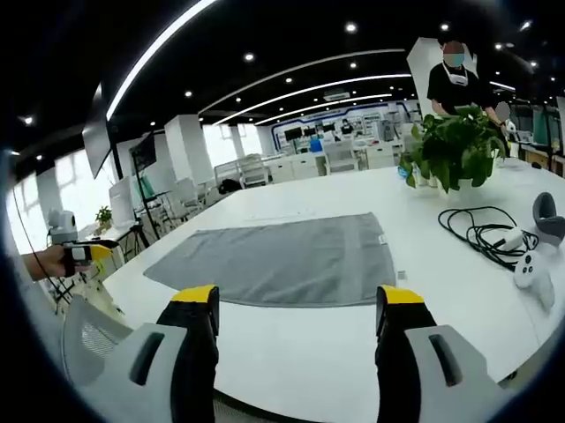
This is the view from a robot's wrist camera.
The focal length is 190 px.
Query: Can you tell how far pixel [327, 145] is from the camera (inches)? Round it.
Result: 110
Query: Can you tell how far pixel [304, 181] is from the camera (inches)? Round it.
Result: 46
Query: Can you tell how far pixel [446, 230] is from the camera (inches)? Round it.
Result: 13
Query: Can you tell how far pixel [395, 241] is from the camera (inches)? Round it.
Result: 15
